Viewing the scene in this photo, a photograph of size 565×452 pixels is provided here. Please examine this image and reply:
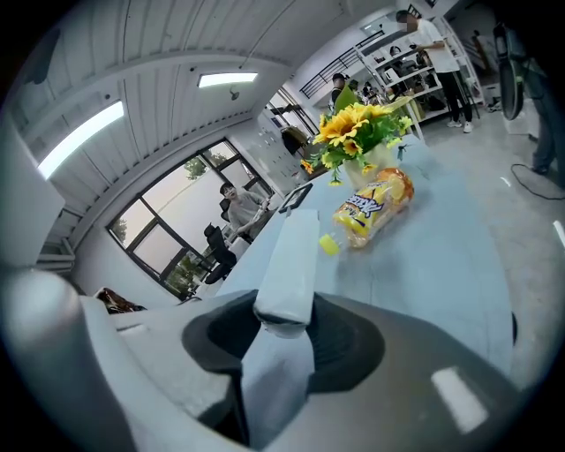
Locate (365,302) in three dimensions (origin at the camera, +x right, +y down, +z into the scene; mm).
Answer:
(90, 85, 121)

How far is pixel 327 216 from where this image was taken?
0.986ft

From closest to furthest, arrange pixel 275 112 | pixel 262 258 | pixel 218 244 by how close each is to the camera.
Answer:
1. pixel 262 258
2. pixel 218 244
3. pixel 275 112

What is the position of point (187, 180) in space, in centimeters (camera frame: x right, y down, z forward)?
(-218.4, -101.6, 254.9)

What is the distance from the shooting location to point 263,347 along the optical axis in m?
0.154

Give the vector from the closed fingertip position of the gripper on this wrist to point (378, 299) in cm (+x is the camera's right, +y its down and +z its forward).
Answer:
(10.7, 2.6, 0.7)

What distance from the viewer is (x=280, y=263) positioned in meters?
0.098

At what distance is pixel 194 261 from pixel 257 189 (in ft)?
8.035

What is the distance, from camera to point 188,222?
8.040ft

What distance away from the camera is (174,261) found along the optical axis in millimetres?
2160

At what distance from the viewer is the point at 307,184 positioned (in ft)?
1.983

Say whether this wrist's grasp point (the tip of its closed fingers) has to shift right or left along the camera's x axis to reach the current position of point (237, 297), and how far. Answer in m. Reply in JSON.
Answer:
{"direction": "left", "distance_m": 0.025}

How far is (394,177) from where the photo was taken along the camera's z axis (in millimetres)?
140

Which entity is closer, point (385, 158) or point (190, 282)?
point (385, 158)

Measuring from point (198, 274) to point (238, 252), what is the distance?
0.988m

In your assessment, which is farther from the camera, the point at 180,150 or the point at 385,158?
the point at 180,150

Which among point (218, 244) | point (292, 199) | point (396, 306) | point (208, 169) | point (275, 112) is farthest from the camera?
point (275, 112)

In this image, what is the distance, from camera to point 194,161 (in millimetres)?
2687

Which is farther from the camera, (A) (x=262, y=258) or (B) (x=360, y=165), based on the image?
(A) (x=262, y=258)

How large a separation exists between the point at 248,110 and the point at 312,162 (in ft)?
15.616

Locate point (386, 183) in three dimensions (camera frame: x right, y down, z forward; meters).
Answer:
(0.133, -0.055, 0.144)

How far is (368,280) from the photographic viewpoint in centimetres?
13.7

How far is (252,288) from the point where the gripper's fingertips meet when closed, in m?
0.223

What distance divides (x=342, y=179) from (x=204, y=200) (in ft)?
10.145

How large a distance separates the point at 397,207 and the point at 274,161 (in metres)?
3.451

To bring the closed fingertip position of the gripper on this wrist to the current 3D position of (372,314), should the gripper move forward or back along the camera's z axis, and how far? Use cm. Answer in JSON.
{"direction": "back", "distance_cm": 5.3}

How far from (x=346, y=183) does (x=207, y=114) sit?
11.567ft
